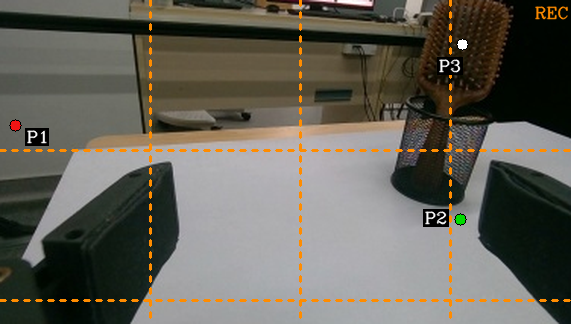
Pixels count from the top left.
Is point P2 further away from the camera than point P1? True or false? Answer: False.
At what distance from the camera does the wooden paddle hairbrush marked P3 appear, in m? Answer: 0.354 meters.
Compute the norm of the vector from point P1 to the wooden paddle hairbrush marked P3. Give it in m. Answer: 1.469 meters.
